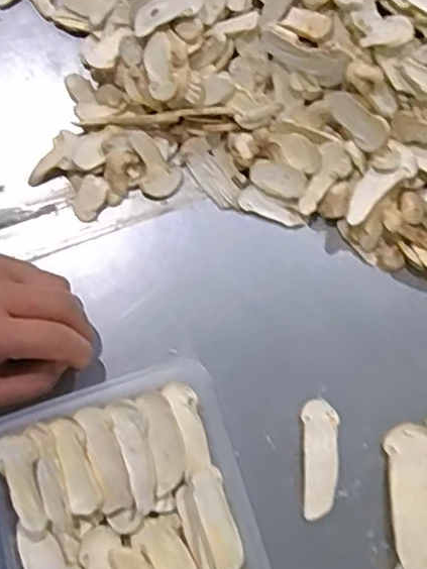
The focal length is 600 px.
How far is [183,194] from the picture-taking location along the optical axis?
43.8 centimetres

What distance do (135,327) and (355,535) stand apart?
18.0 centimetres

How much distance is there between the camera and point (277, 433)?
41.8 centimetres

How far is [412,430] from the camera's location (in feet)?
1.366

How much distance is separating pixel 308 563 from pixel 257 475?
5.3 cm

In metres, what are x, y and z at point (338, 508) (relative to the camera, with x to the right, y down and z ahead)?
(0.073, 0.129, 0.415)

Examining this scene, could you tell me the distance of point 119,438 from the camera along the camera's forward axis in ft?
1.265

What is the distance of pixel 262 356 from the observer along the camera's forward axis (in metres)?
0.429

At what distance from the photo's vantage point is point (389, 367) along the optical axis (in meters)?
0.431

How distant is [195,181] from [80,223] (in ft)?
0.295

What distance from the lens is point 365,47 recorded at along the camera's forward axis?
0.393m

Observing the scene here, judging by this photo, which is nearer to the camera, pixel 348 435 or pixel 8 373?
pixel 8 373

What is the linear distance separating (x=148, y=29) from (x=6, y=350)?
23.7 centimetres

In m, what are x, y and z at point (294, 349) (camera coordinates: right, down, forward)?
(0.052, 0.039, 0.431)

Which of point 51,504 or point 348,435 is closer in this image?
point 51,504

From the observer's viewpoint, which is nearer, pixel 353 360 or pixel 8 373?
pixel 8 373

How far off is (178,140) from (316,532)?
0.870 feet

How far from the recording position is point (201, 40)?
411 millimetres

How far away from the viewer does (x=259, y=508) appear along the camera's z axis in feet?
1.347

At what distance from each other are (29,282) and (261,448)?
179mm

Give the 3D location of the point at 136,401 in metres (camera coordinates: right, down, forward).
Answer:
(-0.049, 0.067, 0.387)
